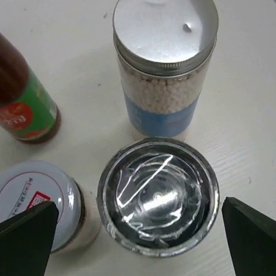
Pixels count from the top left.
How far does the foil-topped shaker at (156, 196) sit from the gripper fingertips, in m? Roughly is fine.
Close to 0.01 meters.
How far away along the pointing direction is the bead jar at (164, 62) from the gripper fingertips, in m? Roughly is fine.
Still 0.06 meters.
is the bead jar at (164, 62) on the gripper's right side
Yes
